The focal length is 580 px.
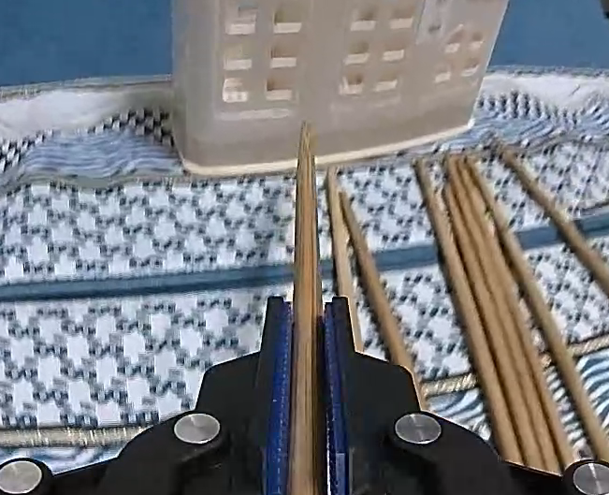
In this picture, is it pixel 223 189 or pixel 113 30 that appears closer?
pixel 223 189

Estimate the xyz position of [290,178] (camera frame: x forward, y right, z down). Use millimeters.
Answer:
(314, -8, -38)

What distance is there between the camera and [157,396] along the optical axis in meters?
0.22

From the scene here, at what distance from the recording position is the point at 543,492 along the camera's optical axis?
7.4 cm

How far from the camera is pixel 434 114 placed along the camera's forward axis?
34.0 centimetres

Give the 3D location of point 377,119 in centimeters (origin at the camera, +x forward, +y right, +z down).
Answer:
(31.8, 4.1, -7.2)

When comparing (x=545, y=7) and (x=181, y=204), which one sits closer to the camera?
(x=181, y=204)

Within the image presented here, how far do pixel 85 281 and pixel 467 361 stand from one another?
176mm

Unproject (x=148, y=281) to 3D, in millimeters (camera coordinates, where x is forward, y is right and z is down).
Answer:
(257, -71, 16)

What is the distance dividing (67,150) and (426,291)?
0.687ft

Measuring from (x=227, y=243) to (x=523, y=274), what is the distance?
150 millimetres

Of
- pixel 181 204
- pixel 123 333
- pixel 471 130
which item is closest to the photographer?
pixel 123 333

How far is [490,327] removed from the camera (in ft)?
0.84

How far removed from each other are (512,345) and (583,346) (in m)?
0.04

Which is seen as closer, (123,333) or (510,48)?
(123,333)

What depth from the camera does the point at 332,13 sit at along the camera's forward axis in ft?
0.84

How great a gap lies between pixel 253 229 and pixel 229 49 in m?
0.09

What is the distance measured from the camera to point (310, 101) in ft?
0.96

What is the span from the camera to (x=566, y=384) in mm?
245

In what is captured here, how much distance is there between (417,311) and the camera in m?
0.27

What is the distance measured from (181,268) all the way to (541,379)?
0.562 feet

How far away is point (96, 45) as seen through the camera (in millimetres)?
382

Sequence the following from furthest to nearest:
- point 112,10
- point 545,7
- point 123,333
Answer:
point 545,7 > point 112,10 > point 123,333
